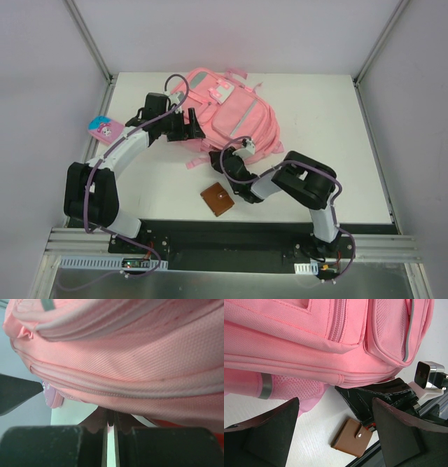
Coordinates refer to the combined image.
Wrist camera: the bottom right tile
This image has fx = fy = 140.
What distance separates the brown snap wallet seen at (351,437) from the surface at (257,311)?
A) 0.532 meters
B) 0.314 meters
B
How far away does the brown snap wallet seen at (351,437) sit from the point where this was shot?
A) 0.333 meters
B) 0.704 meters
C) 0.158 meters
A
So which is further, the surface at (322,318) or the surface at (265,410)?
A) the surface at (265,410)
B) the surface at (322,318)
A
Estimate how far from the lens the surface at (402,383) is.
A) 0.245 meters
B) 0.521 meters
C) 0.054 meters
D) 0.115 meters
A
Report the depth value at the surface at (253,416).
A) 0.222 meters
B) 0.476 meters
A
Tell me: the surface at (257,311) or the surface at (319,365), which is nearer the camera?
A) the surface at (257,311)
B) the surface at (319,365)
A
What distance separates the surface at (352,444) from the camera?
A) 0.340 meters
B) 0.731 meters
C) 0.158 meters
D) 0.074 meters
A
